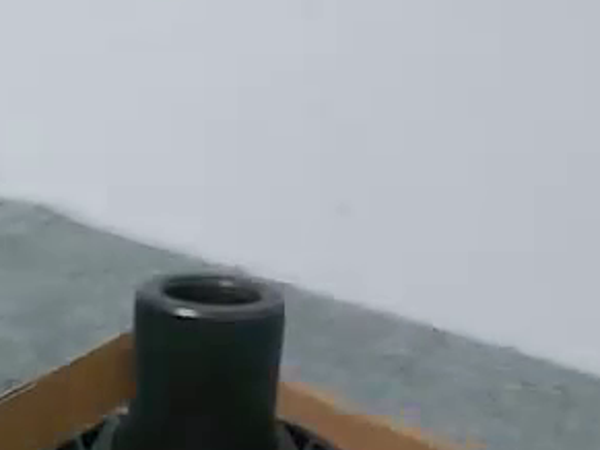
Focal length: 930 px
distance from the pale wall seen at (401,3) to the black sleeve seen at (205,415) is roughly 32 centimetres
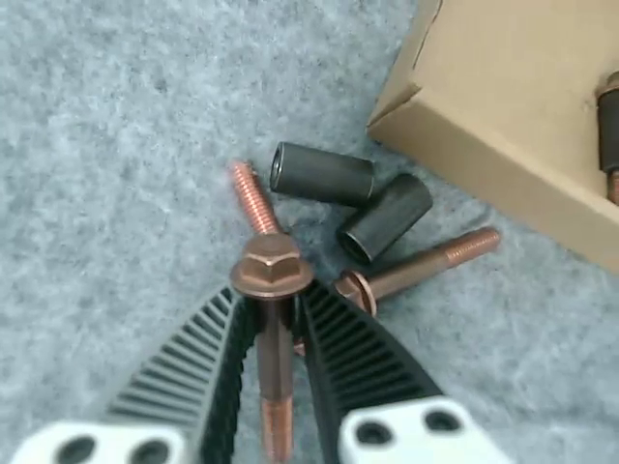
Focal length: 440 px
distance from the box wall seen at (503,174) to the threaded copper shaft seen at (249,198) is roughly 9 centimetres
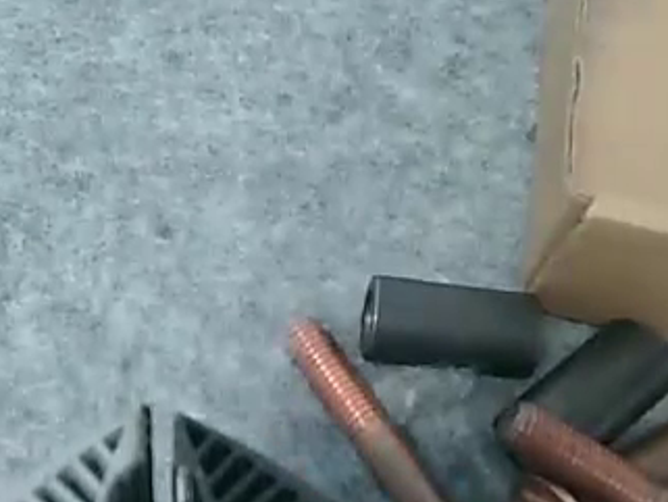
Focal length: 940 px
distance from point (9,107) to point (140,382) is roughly 8 centimetres
